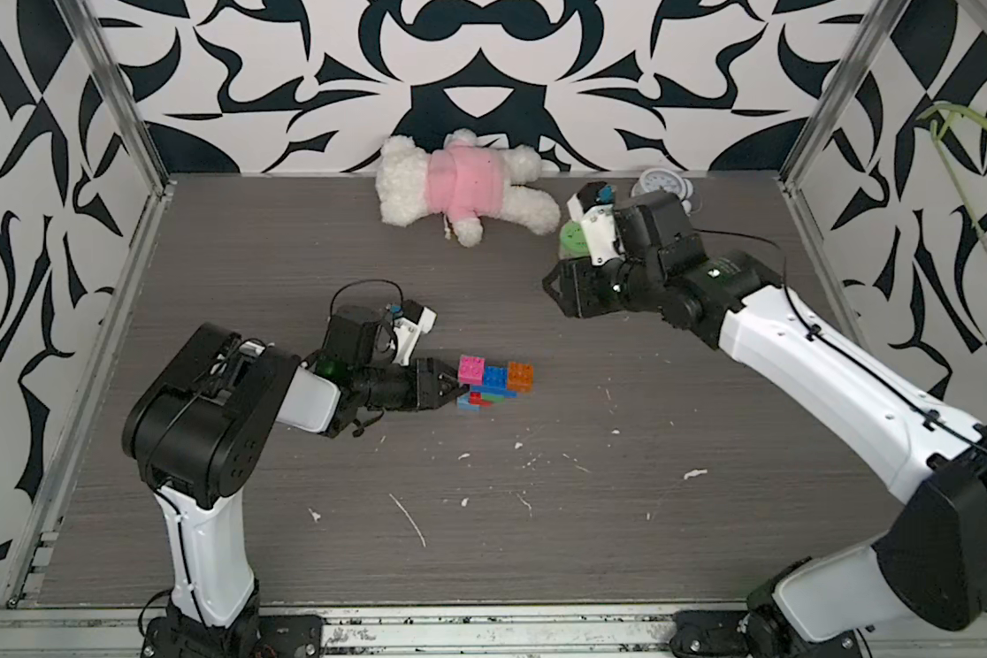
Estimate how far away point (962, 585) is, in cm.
42.5
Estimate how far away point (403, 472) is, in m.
0.888
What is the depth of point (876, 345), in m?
1.059
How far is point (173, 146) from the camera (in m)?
1.223
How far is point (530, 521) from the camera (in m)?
0.851
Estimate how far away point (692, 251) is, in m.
0.639
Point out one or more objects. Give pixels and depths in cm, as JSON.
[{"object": "white plush toy pink shirt", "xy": [464, 181], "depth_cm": 109.8}]
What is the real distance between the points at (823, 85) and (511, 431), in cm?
78.9
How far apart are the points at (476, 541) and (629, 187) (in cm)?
66.1
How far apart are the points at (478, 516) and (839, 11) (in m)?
0.920
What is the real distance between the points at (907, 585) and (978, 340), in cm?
53.0
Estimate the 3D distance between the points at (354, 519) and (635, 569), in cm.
35.2
